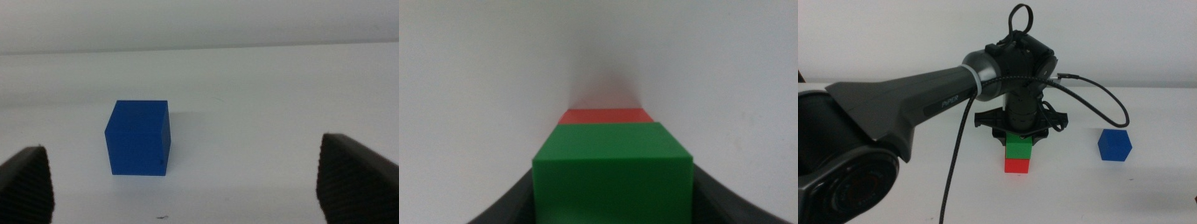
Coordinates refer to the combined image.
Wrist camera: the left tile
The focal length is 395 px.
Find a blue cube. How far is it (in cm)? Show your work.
Pixel: (138, 137)
Opposite edges: (137, 101), (137, 175)
Apparent size = 175 - 101 = 74 px
True size ≈ 6.8 cm
Distance from the camera = focal length * true size / apparent size = 395 * 6.8 / 74 = 36.3 cm
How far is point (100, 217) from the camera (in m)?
0.323
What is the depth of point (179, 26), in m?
0.647
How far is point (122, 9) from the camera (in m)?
0.634
